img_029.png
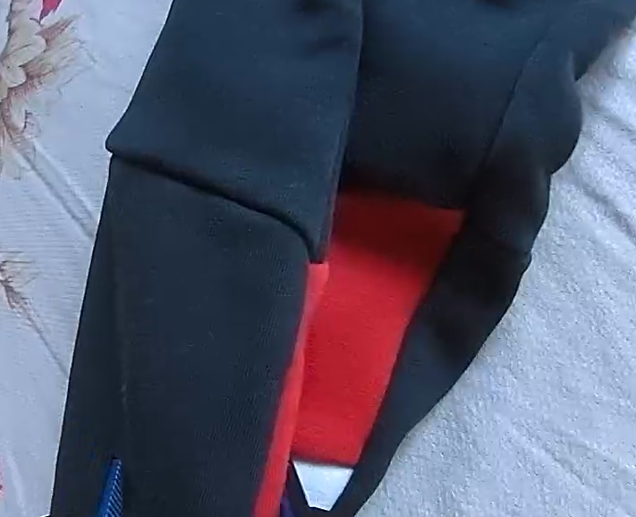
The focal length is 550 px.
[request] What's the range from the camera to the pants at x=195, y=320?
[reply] about 11.4 cm
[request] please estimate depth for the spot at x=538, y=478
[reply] about 11.7 cm
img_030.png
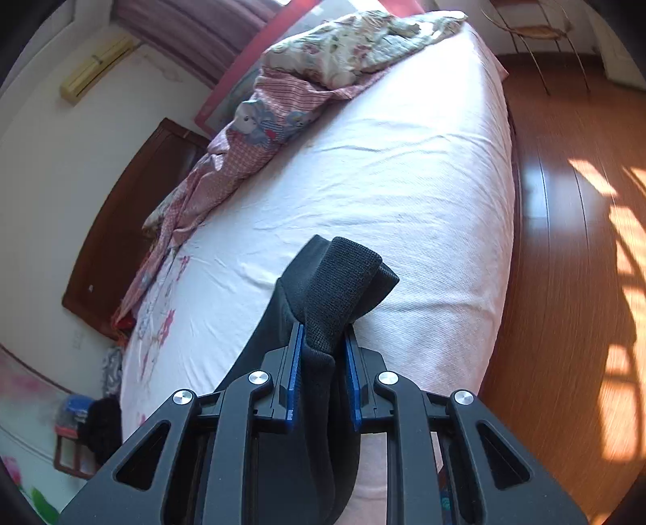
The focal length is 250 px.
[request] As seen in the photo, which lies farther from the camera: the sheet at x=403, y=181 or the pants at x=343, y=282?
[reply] the sheet
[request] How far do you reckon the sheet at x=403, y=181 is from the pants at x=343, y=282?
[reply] about 14.2 cm
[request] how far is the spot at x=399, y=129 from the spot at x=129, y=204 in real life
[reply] about 196.2 cm
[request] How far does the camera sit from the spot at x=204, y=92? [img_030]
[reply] about 170.1 cm
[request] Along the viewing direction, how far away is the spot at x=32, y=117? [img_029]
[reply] about 21.0 cm
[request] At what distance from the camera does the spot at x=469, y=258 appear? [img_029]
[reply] about 12.1 cm
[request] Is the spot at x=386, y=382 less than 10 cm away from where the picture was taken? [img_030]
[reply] yes
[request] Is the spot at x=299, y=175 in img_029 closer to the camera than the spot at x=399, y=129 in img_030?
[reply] yes
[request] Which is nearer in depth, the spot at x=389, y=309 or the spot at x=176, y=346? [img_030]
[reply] the spot at x=389, y=309
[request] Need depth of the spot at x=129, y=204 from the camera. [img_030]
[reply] about 141.1 cm
